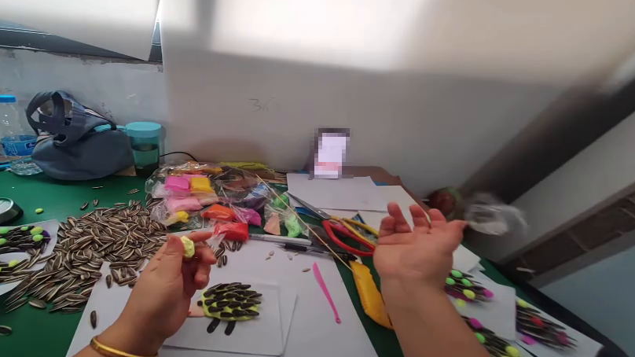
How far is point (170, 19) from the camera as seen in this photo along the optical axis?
1.179 ft

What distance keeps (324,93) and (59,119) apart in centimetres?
58.1

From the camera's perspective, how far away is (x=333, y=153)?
0.68 metres

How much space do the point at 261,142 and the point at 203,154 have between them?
0.16 meters

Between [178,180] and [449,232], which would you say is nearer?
[449,232]

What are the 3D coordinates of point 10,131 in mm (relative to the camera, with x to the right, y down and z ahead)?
(-624, -125, 350)

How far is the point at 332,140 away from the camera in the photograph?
26.25 inches

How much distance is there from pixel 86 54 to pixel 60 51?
4.8 centimetres

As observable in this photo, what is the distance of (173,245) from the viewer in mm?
265

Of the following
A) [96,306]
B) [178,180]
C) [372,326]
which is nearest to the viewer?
[96,306]

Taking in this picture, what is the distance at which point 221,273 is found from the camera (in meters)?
0.38

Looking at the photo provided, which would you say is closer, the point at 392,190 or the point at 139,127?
the point at 139,127

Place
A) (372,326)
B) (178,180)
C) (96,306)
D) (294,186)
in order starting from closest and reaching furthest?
(96,306) → (372,326) → (178,180) → (294,186)

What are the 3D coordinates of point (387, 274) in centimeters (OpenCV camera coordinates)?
(7.8, 15.5, 36.9)

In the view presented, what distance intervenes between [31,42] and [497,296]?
3.198 feet

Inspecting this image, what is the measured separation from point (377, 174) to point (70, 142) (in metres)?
0.76

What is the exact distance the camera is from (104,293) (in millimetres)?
294

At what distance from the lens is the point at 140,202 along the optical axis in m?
0.44

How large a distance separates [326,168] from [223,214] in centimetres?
31.0

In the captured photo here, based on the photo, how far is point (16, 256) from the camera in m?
0.28

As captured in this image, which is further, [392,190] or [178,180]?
[392,190]

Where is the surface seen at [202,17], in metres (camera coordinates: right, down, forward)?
(-0.198, -0.385, 0.377)

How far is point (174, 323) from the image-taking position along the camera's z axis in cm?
25.1
